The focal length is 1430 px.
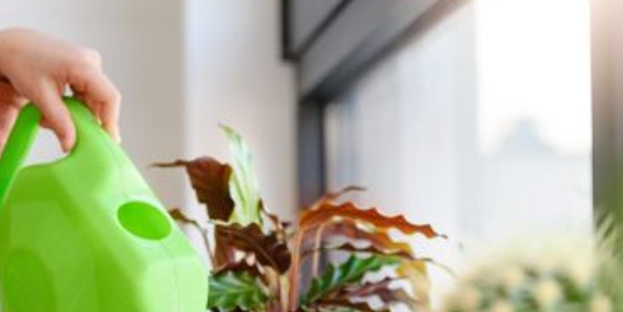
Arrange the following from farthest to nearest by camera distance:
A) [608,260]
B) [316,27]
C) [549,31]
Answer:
[316,27] → [549,31] → [608,260]

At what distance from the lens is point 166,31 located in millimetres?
2206

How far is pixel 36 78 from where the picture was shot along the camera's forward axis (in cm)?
114

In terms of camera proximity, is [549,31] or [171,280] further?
[549,31]

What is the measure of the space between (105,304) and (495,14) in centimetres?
51

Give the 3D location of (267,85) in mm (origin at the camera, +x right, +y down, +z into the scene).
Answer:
(-64, -103, 2084)

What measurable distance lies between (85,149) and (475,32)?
1.52 feet

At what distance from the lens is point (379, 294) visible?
116 centimetres

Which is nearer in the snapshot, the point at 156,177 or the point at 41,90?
the point at 41,90

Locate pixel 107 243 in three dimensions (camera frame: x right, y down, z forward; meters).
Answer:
(-0.14, 0.06, 0.97)

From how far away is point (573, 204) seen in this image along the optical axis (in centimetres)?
107

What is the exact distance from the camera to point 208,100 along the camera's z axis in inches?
80.7

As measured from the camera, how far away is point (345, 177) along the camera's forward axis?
6.60ft

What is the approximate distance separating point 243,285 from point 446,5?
0.36m

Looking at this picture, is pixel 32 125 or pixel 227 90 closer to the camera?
pixel 32 125

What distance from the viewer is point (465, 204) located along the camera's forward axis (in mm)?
1406

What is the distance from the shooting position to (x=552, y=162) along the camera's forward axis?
1126 millimetres

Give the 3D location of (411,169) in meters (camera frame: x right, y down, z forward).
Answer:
(0.11, 0.02, 1.61)

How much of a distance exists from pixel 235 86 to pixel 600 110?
4.14 ft

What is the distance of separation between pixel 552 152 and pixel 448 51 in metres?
0.34

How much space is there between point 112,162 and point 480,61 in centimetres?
46

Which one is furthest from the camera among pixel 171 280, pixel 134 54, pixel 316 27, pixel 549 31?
pixel 134 54

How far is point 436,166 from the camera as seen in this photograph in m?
1.51
